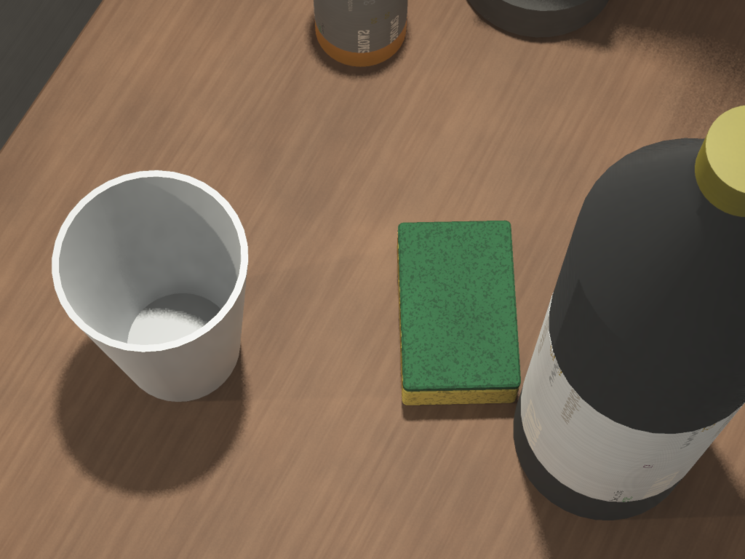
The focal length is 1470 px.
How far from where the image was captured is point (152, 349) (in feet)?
2.041

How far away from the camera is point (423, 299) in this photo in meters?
0.722

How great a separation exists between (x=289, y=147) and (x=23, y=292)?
6.22 inches

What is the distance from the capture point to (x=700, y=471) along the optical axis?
0.721 metres

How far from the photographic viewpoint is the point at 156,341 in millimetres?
740

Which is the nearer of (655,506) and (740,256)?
(740,256)

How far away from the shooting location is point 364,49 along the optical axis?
78.7 centimetres

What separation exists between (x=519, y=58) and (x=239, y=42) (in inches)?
6.06

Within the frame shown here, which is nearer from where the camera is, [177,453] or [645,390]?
[645,390]

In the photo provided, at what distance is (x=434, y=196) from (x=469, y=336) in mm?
95

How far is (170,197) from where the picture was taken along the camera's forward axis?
2.188 feet

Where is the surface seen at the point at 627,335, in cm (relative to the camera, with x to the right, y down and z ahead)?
(8.6, 1.9, 49.8)

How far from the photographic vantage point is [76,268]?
66.0 cm

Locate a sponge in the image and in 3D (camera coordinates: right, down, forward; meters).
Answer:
[457,313], at (0.042, 0.017, 0.719)

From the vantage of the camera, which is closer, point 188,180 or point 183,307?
point 188,180

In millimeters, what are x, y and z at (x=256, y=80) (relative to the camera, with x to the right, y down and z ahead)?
(-63, -108, 800)

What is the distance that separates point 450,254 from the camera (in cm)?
73.1

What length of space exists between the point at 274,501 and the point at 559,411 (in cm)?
17.3
